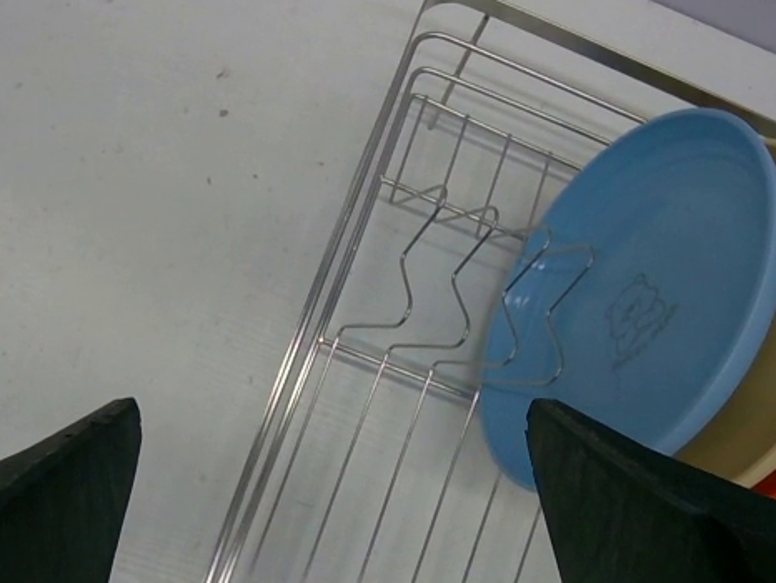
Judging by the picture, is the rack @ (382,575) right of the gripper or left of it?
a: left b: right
b
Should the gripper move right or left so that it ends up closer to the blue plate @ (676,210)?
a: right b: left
a
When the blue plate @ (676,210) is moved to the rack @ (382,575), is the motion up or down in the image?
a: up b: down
b
